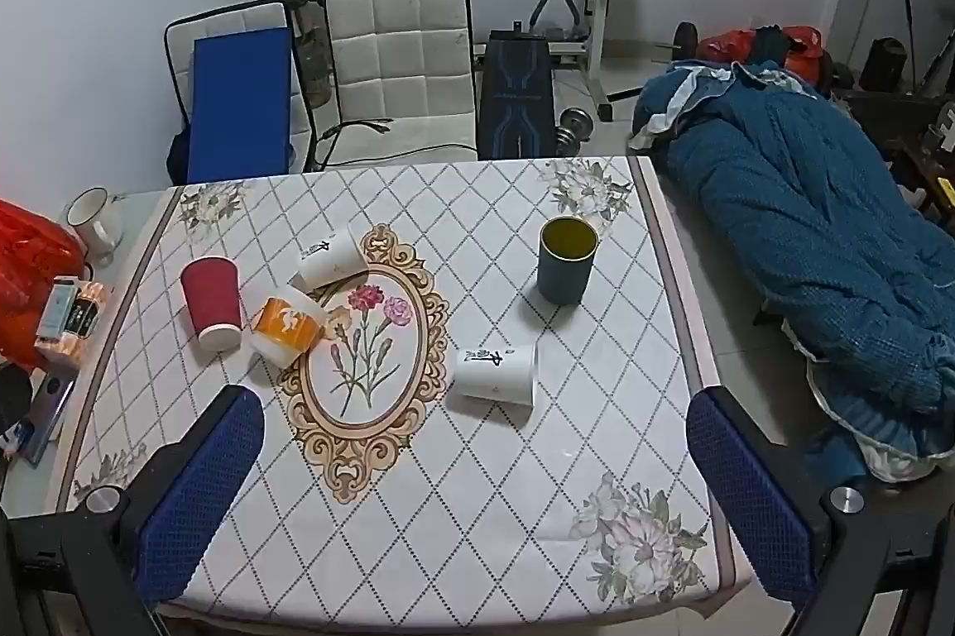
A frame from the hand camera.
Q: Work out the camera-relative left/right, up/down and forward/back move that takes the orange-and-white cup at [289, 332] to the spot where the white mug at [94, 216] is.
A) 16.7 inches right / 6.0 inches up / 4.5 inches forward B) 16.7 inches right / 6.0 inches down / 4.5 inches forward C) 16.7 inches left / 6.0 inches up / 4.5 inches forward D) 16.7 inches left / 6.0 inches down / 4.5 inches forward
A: C
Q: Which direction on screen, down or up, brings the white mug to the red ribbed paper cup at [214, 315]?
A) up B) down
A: B
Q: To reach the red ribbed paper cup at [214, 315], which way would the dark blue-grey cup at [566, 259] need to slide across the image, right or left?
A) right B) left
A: B
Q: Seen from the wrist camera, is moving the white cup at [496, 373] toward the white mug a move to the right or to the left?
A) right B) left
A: B
